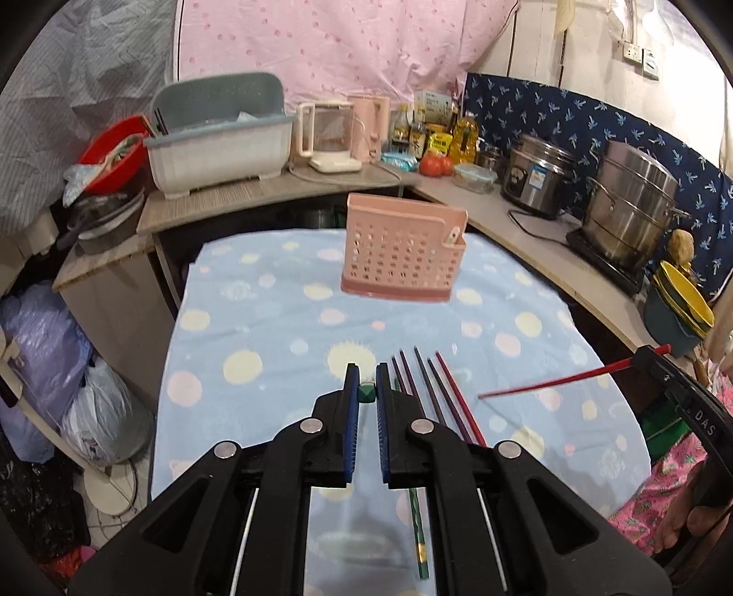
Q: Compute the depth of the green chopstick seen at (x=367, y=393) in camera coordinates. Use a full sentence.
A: From the lens, the green chopstick seen at (x=367, y=393) is about 0.124m away.
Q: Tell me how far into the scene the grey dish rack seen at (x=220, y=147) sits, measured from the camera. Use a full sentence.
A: The range from the camera to the grey dish rack seen at (x=220, y=147) is 0.552m.
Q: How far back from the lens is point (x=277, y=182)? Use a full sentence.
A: The estimated depth of point (x=277, y=182) from the camera is 0.685m.
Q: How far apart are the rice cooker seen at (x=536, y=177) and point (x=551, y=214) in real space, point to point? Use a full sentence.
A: Between the rice cooker seen at (x=536, y=177) and point (x=551, y=214), the distance is 0.155m.
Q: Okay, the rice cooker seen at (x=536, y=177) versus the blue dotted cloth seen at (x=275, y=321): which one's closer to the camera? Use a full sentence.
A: Between the rice cooker seen at (x=536, y=177) and the blue dotted cloth seen at (x=275, y=321), the one closer to the camera is the blue dotted cloth.
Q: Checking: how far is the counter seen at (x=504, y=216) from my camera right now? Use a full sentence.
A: Looking through the camera, the counter seen at (x=504, y=216) is about 0.766m away.
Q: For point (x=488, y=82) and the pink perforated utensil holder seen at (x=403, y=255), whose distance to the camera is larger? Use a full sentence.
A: Comparing the pink perforated utensil holder seen at (x=403, y=255) and point (x=488, y=82), the more distant object is point (x=488, y=82).
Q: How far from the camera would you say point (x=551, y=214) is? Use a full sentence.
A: The range from the camera to point (x=551, y=214) is 0.817m.
